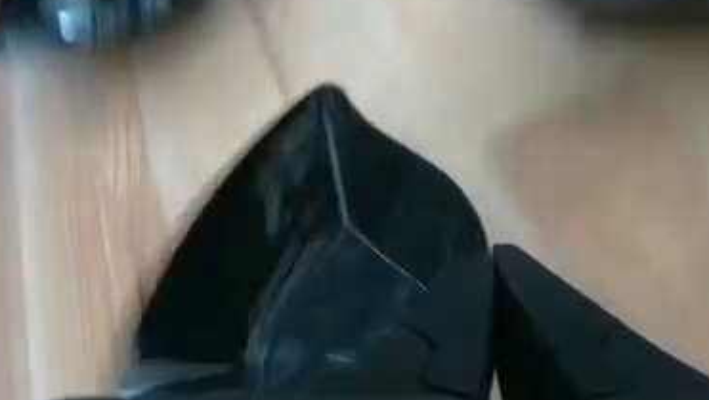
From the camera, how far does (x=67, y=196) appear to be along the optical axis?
202mm

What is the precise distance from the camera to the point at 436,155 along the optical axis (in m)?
0.17

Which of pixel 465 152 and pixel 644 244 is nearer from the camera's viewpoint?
pixel 644 244

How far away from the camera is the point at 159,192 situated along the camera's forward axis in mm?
191

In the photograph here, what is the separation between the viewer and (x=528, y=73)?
16.8cm

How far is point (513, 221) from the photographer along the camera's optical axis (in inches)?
5.90

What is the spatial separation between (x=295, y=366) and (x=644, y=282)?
80mm

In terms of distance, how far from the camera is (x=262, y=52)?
0.20 meters

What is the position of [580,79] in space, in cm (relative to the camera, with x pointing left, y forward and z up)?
(-6.2, 16.2, 3.3)

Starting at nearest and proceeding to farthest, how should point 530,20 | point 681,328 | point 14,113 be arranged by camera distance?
1. point 681,328
2. point 530,20
3. point 14,113

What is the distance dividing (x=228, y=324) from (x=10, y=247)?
0.09m

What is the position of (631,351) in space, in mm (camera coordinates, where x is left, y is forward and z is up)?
(-30, 65, -16)

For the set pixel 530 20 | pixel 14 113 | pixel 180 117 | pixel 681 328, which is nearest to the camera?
pixel 681 328

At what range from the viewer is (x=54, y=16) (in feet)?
0.68

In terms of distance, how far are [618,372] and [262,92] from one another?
0.508 ft

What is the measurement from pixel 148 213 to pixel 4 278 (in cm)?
4.6

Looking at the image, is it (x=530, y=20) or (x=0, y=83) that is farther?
(x=0, y=83)

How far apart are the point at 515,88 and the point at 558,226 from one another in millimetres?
44

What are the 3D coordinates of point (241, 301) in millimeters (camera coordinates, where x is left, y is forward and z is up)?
(26, 152, -24)

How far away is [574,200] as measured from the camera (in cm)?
14.7

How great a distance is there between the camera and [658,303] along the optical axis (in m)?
0.13

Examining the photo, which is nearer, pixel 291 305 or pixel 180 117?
pixel 291 305
